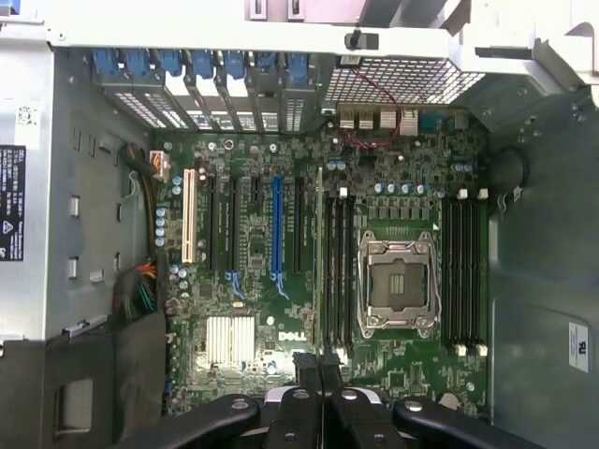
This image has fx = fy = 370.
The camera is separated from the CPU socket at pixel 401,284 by 35.4 cm.
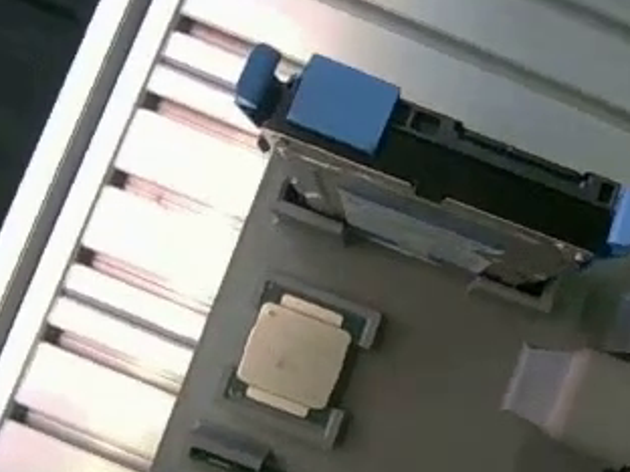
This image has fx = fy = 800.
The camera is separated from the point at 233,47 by 39.9 cm.
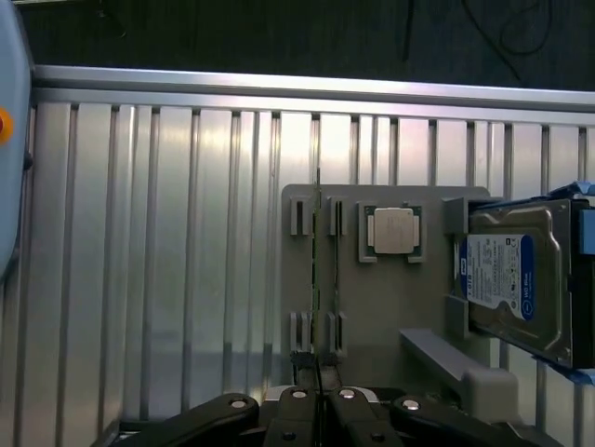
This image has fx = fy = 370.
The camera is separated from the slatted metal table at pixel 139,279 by 35.6 cm.
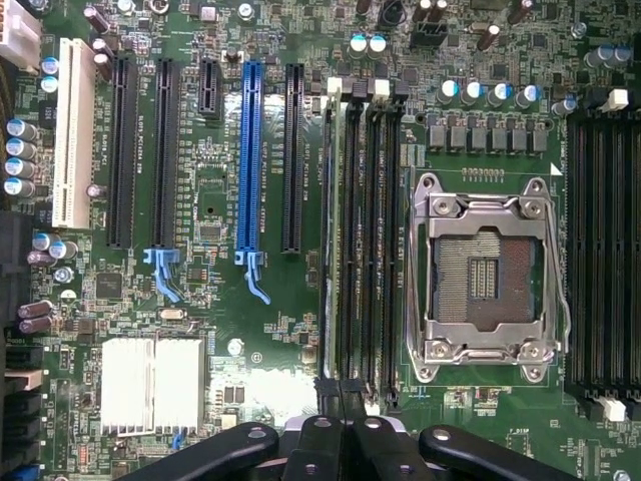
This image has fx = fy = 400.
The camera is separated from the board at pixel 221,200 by 19.2 cm.
